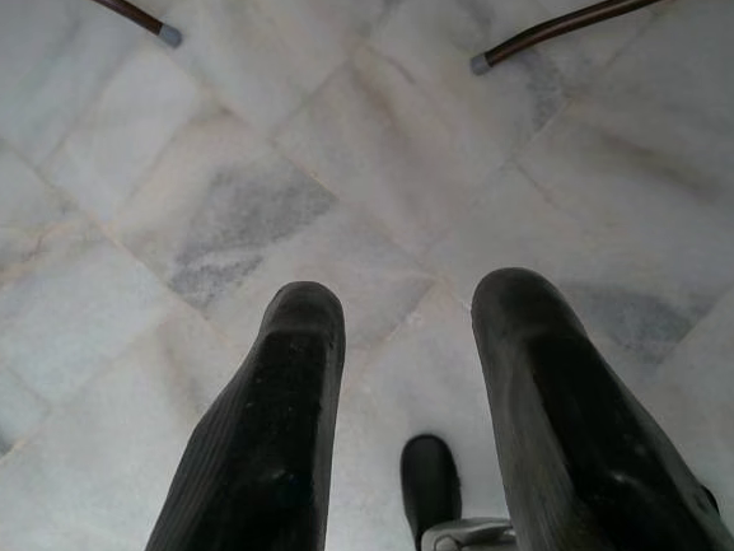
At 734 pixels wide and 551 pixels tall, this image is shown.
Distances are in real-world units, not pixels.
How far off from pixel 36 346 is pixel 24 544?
0.261 m

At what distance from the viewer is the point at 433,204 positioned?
0.713m

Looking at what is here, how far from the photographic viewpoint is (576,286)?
2.228 ft

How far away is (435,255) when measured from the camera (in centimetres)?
69.9

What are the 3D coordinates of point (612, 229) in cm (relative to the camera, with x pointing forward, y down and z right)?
(69.0, -6.1, 33.0)

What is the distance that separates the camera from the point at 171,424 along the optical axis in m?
0.695

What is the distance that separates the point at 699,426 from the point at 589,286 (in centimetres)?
21.8

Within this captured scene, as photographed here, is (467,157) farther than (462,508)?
Yes

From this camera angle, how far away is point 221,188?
745 millimetres

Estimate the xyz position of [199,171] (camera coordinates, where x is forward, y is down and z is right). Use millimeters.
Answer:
(754, -151, -244)

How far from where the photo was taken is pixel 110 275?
2.426 ft

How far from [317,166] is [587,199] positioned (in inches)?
14.79

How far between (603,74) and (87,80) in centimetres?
77.9

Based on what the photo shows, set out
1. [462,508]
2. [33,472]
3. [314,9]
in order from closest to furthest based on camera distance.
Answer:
[462,508] < [33,472] < [314,9]

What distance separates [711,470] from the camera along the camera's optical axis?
24.79 inches

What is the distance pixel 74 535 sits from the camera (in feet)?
2.242

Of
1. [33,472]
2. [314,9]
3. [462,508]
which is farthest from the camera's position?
[314,9]

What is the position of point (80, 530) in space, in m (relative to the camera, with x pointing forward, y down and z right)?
(0.684, 0.338, -0.380)

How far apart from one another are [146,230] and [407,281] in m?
0.381

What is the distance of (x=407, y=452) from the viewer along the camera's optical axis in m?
0.647

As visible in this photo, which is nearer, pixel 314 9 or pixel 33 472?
pixel 33 472

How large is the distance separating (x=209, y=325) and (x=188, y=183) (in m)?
0.209

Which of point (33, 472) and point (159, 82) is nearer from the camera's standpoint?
point (33, 472)
